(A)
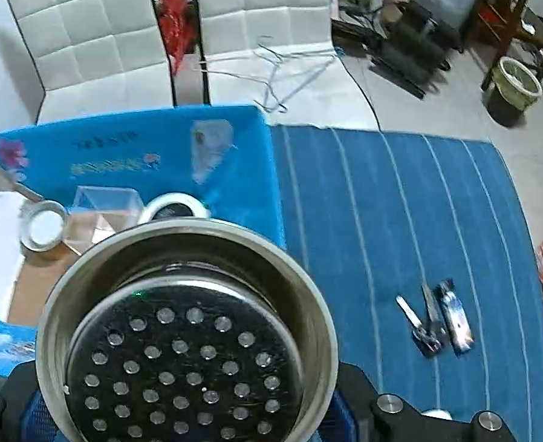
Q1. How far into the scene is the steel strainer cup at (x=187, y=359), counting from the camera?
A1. ~6.9 cm.

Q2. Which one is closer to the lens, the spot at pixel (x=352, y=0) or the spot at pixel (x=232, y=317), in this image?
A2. The spot at pixel (x=232, y=317).

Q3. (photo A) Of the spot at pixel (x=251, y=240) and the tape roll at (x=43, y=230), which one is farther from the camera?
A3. The tape roll at (x=43, y=230).

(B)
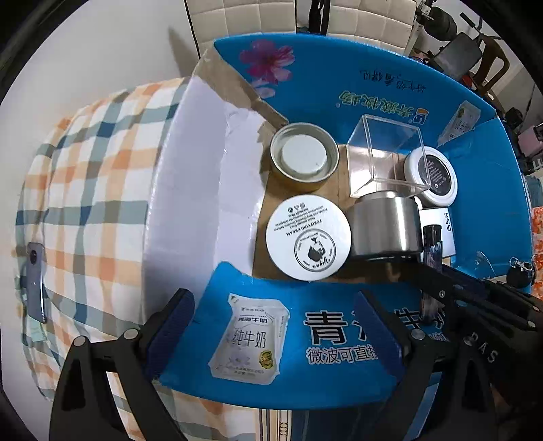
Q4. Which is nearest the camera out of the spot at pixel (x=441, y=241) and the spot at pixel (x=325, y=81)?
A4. The spot at pixel (x=441, y=241).

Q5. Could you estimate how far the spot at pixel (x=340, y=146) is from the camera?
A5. ~21.6 cm.

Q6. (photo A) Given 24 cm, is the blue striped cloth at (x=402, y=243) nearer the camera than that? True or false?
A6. False.

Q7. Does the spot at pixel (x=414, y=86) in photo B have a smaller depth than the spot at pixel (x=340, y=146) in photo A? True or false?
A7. True.

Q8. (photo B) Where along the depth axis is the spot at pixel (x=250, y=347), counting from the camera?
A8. ~11.7 cm.

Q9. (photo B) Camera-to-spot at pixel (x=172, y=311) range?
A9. ~8.3 cm.

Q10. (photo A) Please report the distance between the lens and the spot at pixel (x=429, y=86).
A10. ~166.8 cm.

